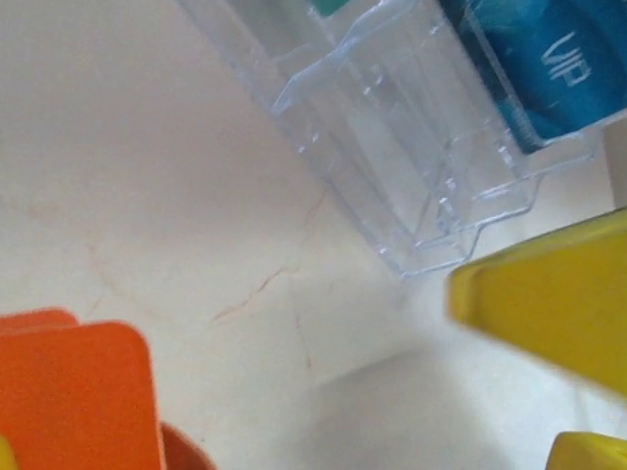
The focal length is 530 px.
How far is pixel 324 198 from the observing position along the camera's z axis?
21.3cm

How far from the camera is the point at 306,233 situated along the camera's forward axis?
20.2 cm

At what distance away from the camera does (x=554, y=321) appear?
107mm

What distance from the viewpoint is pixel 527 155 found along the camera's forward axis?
0.786ft

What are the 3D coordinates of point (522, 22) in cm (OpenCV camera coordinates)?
(7.8, -7.9, 20.8)

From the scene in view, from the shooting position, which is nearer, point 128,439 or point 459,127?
point 128,439

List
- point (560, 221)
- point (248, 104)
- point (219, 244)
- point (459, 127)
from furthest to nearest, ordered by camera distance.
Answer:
point (560, 221) > point (459, 127) > point (248, 104) > point (219, 244)

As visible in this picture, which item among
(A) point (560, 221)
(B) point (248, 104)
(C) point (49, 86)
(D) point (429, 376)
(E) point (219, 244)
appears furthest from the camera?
(A) point (560, 221)

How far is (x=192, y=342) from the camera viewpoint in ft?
0.51

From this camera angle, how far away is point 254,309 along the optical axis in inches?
6.95

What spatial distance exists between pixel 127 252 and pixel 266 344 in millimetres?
58

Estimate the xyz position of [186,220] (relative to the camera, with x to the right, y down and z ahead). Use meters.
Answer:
(-0.039, -0.005, 0.162)

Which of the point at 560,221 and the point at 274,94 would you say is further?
the point at 560,221

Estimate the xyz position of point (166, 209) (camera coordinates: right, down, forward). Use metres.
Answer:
(-0.044, -0.008, 0.158)

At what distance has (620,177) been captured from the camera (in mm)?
591

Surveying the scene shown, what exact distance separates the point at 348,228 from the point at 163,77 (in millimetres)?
95

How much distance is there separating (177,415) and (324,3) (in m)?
0.14

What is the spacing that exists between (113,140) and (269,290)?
0.07 meters

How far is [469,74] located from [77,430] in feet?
0.65

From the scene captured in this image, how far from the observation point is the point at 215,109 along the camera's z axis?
0.586ft

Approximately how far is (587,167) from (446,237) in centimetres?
29.0

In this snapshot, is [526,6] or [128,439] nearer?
[128,439]

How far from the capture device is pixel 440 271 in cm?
27.0
